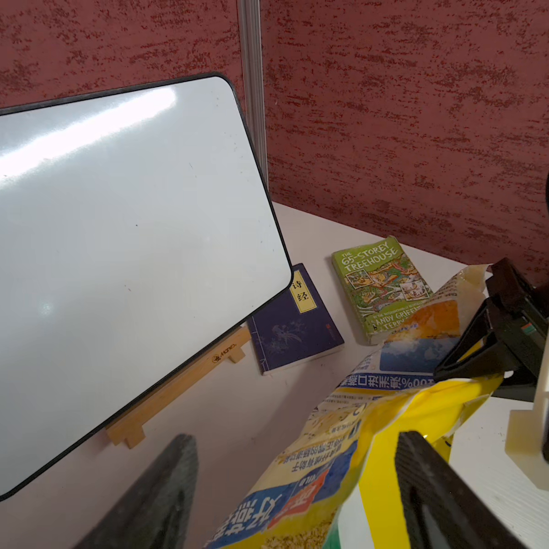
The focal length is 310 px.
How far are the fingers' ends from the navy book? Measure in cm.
39.2 centimeters
